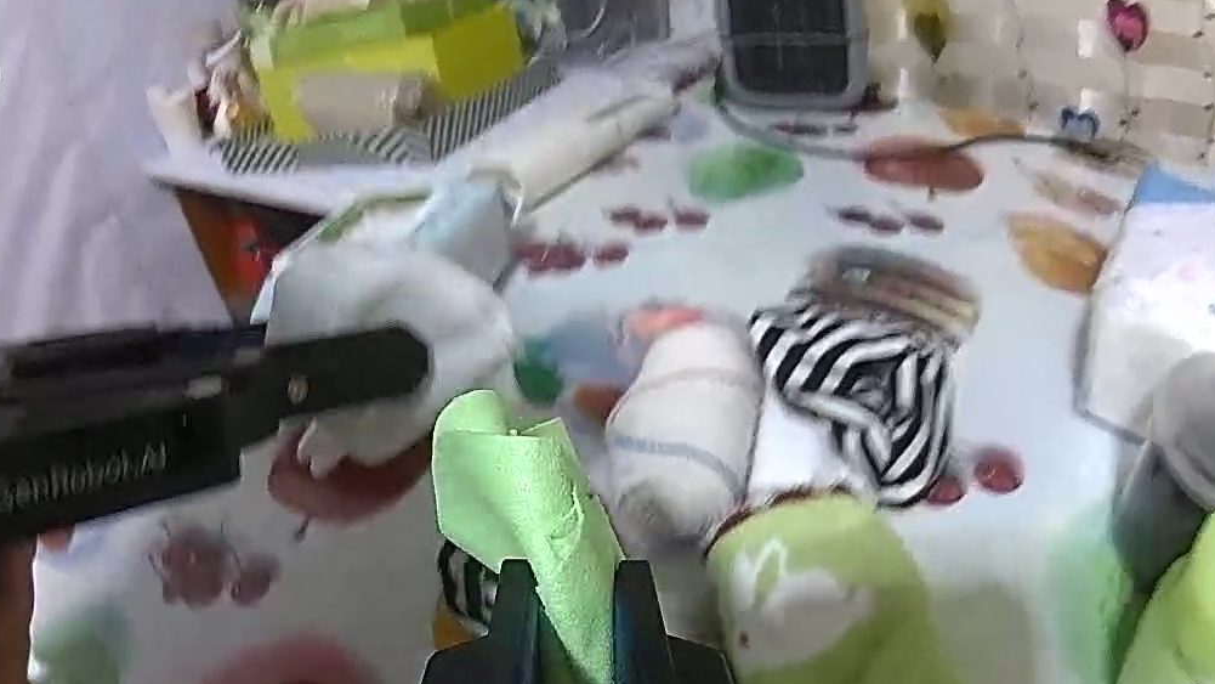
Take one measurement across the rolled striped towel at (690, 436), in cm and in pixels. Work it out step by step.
True span: about 4.9 cm
Edges: (606, 421), (755, 448)
Apparent span = sqrt((755 - 606)^2 + (448 - 421)^2) = 151 px
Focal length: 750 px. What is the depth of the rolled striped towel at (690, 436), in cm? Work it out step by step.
Distance = focal length * true span / apparent span = 750 * 4.9 / 151 = 24.3 cm
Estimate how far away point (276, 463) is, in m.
0.330
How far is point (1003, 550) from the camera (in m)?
0.214
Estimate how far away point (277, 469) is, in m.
0.326
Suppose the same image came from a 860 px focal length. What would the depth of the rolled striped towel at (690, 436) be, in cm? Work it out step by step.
Distance = focal length * true span / apparent span = 860 * 4.9 / 151 = 27.9 cm
